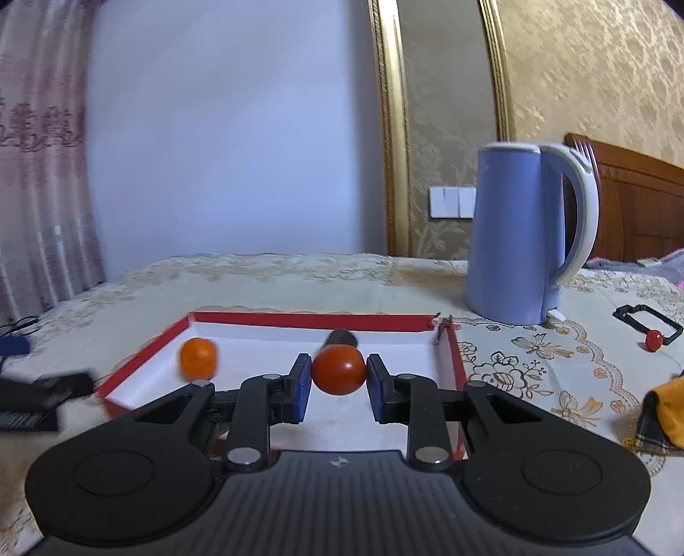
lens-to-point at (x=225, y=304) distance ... 50.7 cm
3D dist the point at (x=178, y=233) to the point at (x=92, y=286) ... 56.5 cm
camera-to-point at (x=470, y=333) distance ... 37.0 cm
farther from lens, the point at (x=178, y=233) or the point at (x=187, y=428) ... the point at (x=178, y=233)
